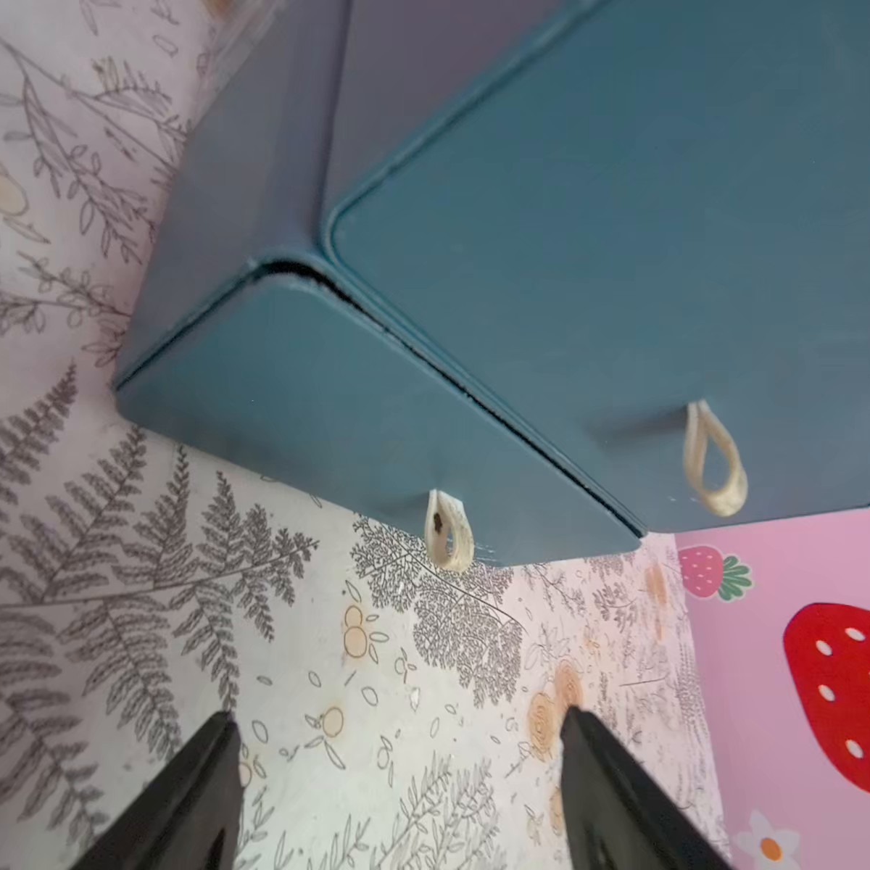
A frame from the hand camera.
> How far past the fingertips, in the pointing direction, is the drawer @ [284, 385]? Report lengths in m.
About 0.035 metres.
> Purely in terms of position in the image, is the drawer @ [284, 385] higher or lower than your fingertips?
In the image, the drawer @ [284, 385] appears higher than the fingertips.
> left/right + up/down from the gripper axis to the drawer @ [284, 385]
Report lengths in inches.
Move the gripper 1.0 inches left and 2.1 inches up.
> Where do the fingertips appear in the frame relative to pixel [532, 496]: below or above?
In the frame, the fingertips are below pixel [532, 496].
